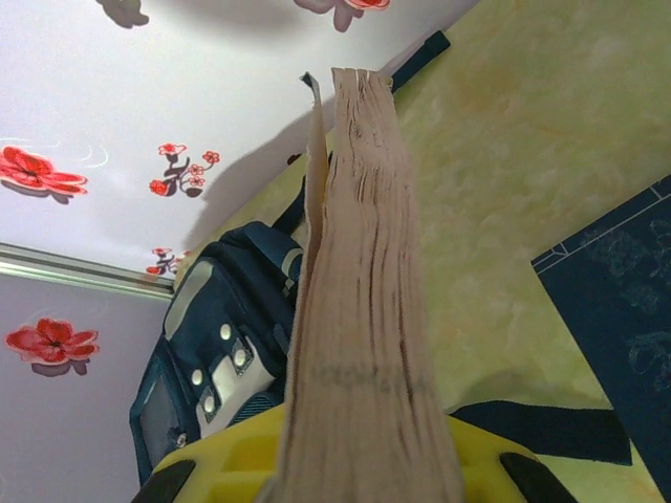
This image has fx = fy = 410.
Q1. How do point x=81, y=475 and point x=542, y=155 compare, which is closer to the camera? Return JSON.
A1. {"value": "point x=542, y=155"}

Q2. What depth would a depth sensor at the camera report for point x=541, y=378? Measure in cm. Return JSON.
A2. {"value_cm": 22.6}

Q3. Point x=116, y=214 or point x=146, y=282, farther from camera? Return JSON.
A3. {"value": "point x=146, y=282"}

Q4. How much distance separates the camera from point x=64, y=367? Measure in cm. Return JSON.
A4. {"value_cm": 60.8}

Q5. how far point x=81, y=475 from point x=541, y=378
Measure in cm. Return JSON.
A5. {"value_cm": 63.5}

